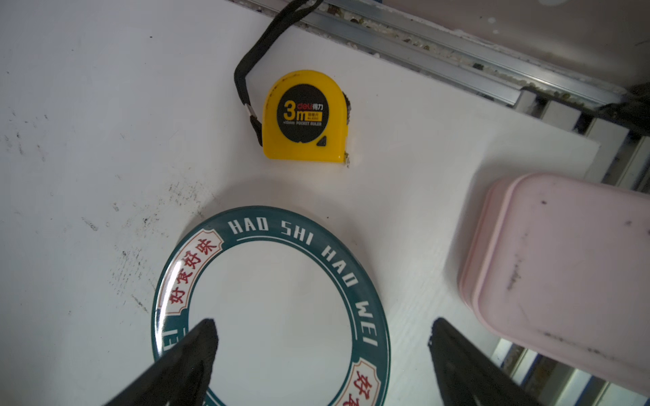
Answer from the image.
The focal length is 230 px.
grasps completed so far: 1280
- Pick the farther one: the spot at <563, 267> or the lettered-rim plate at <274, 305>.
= lettered-rim plate
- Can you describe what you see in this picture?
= A plate with a lettered rim, a small tape measure with a strap and a pink plastic container sit on a scuffed white surface, with two dark gripper fingers at the bottom.
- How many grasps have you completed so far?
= I have completed 1280 grasps so far.
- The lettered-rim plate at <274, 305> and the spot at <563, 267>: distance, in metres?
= 0.178
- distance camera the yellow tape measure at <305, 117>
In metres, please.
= 0.146
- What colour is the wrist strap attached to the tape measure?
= Black.
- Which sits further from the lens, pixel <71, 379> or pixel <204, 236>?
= pixel <71, 379>
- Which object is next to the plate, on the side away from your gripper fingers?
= The tape measure is next to the plate on that side.
